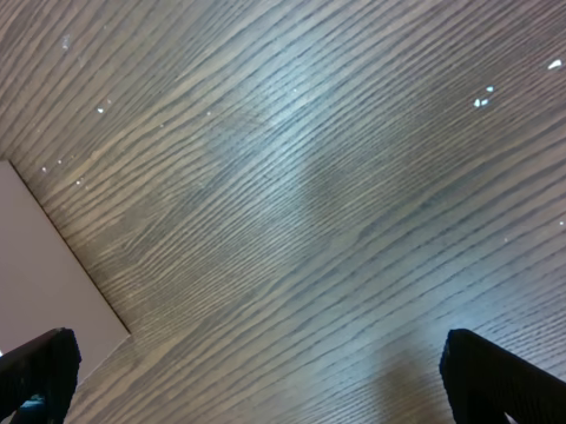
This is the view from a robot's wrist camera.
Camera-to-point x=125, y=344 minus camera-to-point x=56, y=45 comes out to 53 millimeters.
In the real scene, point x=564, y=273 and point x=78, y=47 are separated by 377 millimeters, point to point.
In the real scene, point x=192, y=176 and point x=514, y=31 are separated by 226 millimeters, point to point.
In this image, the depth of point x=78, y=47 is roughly 278 millimeters.
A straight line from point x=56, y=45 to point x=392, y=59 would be 249 millimeters long.
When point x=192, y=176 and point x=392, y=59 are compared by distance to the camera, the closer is point x=392, y=59.
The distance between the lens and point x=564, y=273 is 261 millimeters.
